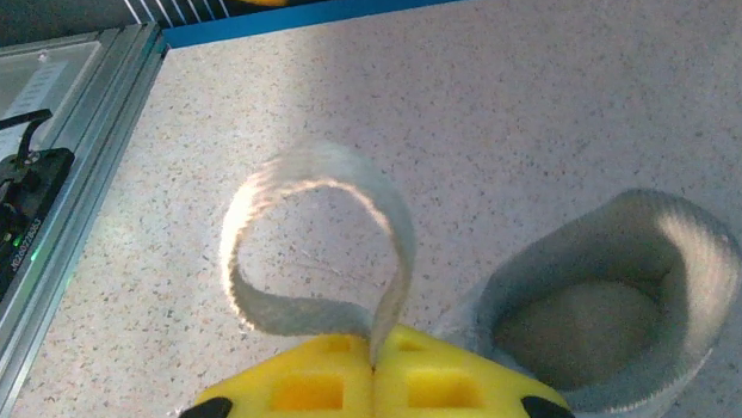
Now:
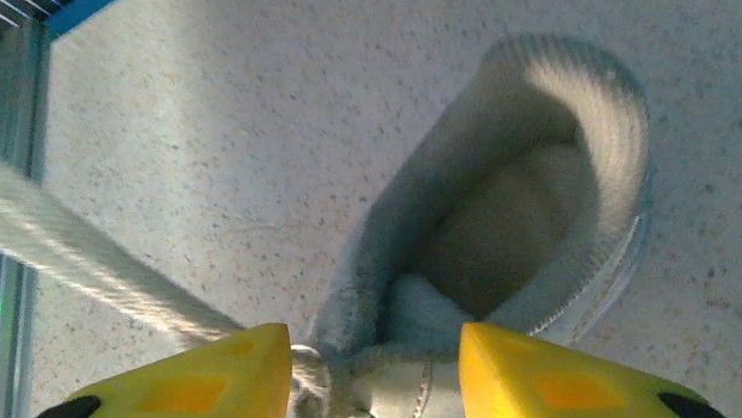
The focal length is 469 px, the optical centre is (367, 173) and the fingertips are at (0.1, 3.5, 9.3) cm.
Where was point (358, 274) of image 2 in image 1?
[478, 322]
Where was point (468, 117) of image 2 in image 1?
[588, 234]
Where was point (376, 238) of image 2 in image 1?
[492, 300]
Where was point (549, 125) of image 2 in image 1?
[646, 263]
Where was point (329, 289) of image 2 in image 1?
[451, 327]
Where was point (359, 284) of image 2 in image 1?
[479, 330]
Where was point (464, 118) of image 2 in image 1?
[585, 234]
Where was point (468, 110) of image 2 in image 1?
[589, 228]
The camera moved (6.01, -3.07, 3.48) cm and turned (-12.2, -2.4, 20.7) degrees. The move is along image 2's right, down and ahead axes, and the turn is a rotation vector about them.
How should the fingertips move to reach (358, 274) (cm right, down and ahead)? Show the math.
In image 1: (478, 322)
Lens distortion: small
With the camera's turn undone = (478, 322) rotated by (12.2, 2.4, -20.7) degrees = (522, 170)
Disparity in x = 522 - 358 = 164 px
Pixels from centre = 522 - 367 = 155 px
Depth = (focal length * move right - pixels from centre * move ahead) / disparity = (469 * 6.01 - 155 * 3.48) / 164 = (2818.69 - 539.4) / 164 = 2279.29 / 164 = 13.9 cm
Right of the camera = (x - centre x) * depth / focal length = (358 - 367) * 13.9 / 469 = -0.3 cm
Down from the camera = (y - centre y) * depth / focal length = (274 - 173) * 13.9 / 469 = 3.0 cm
Offset = (right, down, depth) - fingertips = (-0.3, 3.0, 13.9) - (0.1, 3.5, 9.3) = (-0.4, -0.5, 4.6) cm
Between the fingers? no
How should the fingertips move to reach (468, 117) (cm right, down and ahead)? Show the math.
In image 1: (588, 234)
Lens distortion: small
With the camera's turn undone = (588, 234) rotated by (12.2, 2.4, -20.7) degrees = (605, 47)
Disparity in x = 605 - 468 = 137 px
Pixels from centre = 605 - 367 = 238 px
Depth = (focal length * move right - pixels from centre * move ahead) / disparity = (469 * 6.01 - 238 * 3.48) / 137 = (2818.69 - 828.24) / 137 = 1990.45 / 137 = 14.5 cm
Right of the camera = (x - centre x) * depth / focal length = (468 - 367) * 14.5 / 469 = 3.1 cm
Down from the camera = (y - centre y) * depth / focal length = (117 - 173) * 14.5 / 469 = -1.7 cm
Offset = (right, down, depth) - fingertips = (3.1, -1.7, 14.5) - (0.1, 3.5, 9.3) = (3.0, -5.2, 5.2) cm
Between the fingers? no
